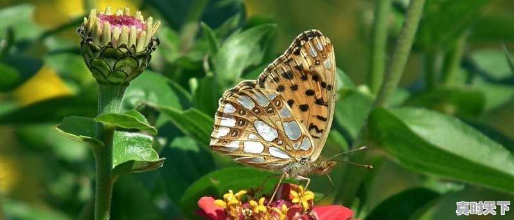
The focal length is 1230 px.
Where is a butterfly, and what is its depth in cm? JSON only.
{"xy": [282, 111], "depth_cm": 21.9}
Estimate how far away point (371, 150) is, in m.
0.232
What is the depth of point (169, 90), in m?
0.230
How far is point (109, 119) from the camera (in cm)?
18.3
